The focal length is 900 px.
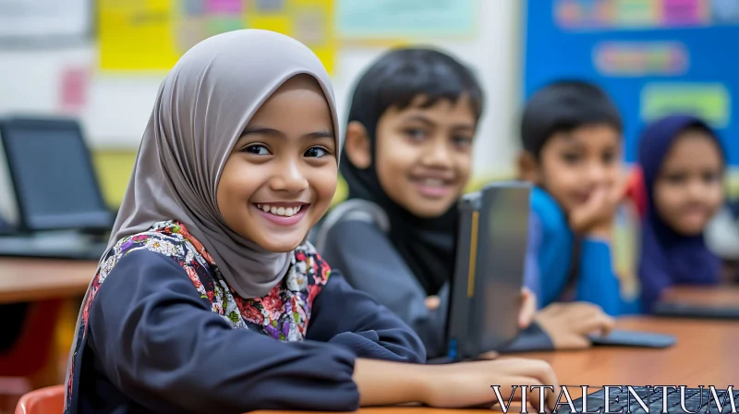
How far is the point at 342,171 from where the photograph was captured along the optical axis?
5.86 feet

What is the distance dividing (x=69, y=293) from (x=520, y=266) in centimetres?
95

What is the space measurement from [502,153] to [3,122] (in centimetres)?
190

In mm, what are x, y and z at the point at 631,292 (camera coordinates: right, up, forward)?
(982, -320, 3377)

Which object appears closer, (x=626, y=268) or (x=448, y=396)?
(x=448, y=396)

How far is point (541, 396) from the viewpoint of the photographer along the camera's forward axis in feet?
3.04

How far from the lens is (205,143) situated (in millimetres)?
965

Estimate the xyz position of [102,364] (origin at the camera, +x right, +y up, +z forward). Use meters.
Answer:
(-0.28, -0.16, 0.94)

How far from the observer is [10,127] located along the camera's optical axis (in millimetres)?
2475

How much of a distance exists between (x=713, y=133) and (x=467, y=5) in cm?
117

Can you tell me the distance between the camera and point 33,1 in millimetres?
4402

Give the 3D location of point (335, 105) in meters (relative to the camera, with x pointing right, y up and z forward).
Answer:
(-0.04, 0.12, 1.03)

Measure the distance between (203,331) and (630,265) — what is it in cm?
299

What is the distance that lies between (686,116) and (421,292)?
62.3 inches

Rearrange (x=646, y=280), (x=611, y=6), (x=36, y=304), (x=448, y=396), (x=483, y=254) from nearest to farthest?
(x=448, y=396)
(x=483, y=254)
(x=36, y=304)
(x=646, y=280)
(x=611, y=6)

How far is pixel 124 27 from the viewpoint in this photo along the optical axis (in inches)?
164

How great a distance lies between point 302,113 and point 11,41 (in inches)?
155

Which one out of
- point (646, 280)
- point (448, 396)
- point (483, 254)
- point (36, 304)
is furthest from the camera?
point (646, 280)

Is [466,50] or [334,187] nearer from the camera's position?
[334,187]

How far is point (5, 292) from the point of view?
65.7 inches

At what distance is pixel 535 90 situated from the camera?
11.6ft

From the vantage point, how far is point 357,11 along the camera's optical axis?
12.1ft

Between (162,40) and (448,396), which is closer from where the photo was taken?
(448,396)
